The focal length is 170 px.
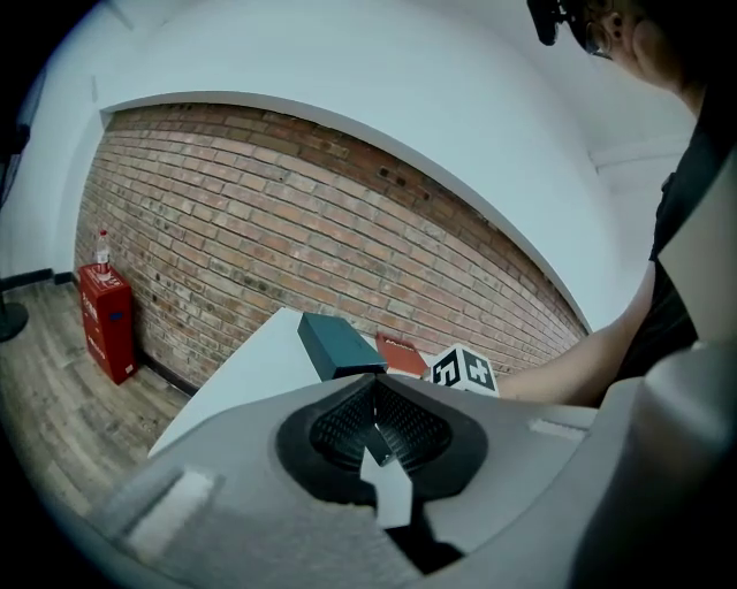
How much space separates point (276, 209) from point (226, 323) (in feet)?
1.677

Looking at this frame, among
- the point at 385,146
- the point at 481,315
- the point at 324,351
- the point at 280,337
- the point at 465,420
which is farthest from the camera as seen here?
the point at 481,315

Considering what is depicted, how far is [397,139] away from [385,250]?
386 millimetres

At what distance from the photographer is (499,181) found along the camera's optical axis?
1.696 ft

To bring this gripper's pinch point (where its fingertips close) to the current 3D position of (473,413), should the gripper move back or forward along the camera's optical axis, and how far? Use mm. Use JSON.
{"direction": "back", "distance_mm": 58}

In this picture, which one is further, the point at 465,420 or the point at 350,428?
the point at 350,428

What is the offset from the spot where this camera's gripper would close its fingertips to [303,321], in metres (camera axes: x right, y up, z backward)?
(-0.198, -0.032, -0.367)

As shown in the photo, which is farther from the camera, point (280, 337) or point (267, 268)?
point (267, 268)

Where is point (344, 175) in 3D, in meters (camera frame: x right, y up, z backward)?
(-0.092, 0.434, -0.572)

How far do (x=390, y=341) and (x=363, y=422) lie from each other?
23.51 inches

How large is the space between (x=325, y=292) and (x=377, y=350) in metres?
0.289

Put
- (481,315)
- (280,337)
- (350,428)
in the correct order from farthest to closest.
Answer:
1. (481,315)
2. (280,337)
3. (350,428)

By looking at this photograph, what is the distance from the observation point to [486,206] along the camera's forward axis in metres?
0.563

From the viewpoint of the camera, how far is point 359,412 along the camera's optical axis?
80 millimetres

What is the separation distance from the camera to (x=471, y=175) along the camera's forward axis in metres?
0.501

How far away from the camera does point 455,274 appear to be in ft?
2.367

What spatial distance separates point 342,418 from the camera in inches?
2.60

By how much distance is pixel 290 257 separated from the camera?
60.1cm

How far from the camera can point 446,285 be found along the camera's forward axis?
2.377 ft

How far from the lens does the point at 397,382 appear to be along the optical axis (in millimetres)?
88

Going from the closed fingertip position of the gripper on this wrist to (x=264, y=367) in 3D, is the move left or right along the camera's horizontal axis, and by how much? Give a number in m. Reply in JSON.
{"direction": "left", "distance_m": 0.223}

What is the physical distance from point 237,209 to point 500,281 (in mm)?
1225

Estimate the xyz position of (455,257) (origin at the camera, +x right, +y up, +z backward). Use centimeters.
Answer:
(37.3, 15.2, -70.6)

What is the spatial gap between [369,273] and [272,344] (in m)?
0.414

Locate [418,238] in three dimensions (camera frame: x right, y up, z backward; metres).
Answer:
(0.194, 0.213, -0.664)

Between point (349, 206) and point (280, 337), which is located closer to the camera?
point (280, 337)

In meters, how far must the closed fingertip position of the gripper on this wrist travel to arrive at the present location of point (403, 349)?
0.566
